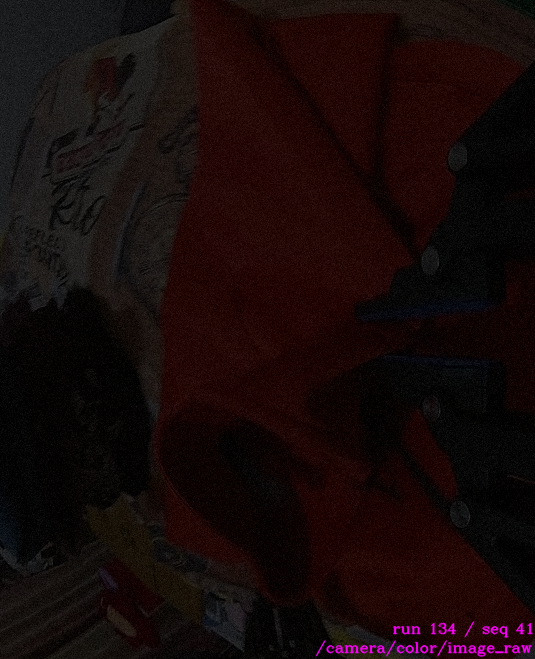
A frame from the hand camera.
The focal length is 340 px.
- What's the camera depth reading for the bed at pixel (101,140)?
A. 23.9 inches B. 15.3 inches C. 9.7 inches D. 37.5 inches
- B
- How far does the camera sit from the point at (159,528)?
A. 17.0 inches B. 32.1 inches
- A
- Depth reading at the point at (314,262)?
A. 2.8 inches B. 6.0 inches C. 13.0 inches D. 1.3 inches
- B
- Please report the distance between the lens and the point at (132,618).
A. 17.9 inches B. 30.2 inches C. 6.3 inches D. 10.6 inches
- B
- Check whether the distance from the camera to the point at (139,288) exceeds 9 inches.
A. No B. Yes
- B
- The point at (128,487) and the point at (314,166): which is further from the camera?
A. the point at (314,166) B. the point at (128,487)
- B
